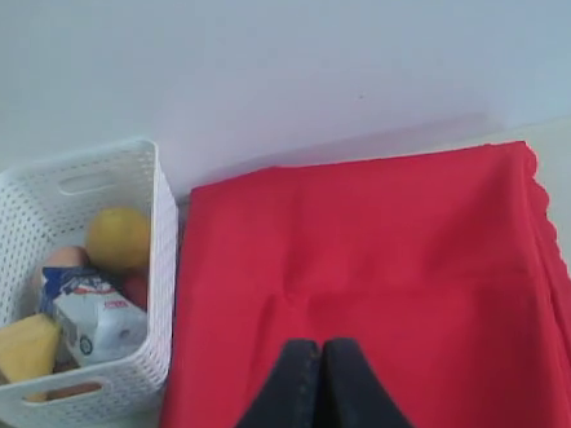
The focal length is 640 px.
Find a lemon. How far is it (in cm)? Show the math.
Pixel: (116, 239)
Endpoints: (115, 272), (119, 207)
Size in pixels = √((119 - 115)² + (272 - 207)²) = 65 px
Physical size ≈ 5.4 cm
Depth = focal length × physical size / size in pixels = 640 × 5.4 / 65 = 53.2 cm
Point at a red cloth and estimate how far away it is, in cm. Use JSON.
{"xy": [397, 274], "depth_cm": 49.9}
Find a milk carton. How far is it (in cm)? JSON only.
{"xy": [94, 314], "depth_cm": 44.3}
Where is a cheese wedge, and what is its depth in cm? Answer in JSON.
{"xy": [20, 348], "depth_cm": 44.6}
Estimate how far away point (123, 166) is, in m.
0.548
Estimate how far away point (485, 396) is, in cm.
42.1
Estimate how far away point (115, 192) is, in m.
0.567
